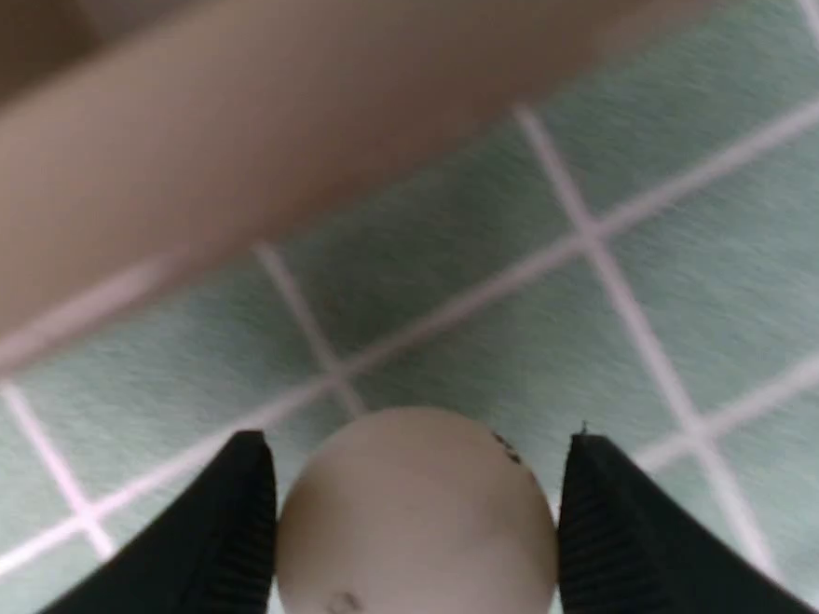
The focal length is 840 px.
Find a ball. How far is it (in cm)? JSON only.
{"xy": [416, 526], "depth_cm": 9.9}
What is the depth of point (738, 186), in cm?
13.3
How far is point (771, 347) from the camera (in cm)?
13.5
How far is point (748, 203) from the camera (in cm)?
13.3
